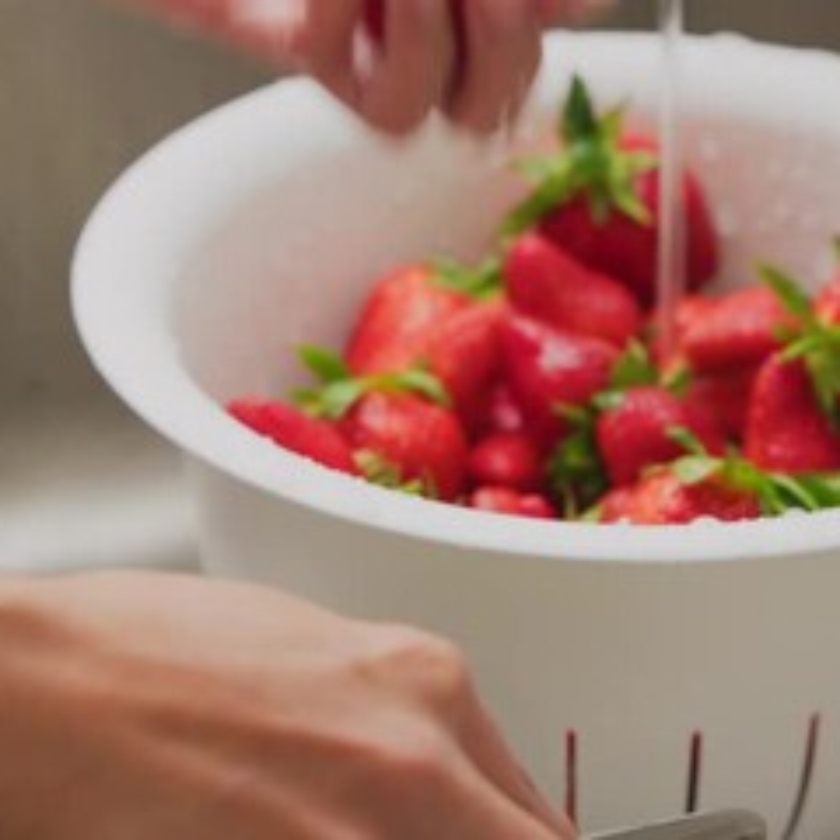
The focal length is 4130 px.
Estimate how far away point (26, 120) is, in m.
0.86
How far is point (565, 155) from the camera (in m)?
0.84
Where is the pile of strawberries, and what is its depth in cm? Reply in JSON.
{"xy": [635, 418], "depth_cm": 78.2}
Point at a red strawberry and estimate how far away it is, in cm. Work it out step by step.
Pixel: (610, 201)
Opposite edges: (561, 152), (698, 285)
Size in pixels = √((698 - 561)² + (285 - 152)²) = 191 px
True size ≈ 3.9 cm
Distance from the camera = focal length × true size / size in pixels = 4130 × 3.9 / 191 = 84.3 cm
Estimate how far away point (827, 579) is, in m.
0.72
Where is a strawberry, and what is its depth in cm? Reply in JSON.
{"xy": [733, 491], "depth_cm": 75.1}
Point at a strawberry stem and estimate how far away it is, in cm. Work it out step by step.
Pixel: (582, 169)
Opposite edges: (512, 236), (624, 120)
Size in pixels = √((624 - 512)² + (236 - 120)²) = 161 px
True size ≈ 3.2 cm
Distance from the camera = focal length × true size / size in pixels = 4130 × 3.2 / 161 = 82.1 cm
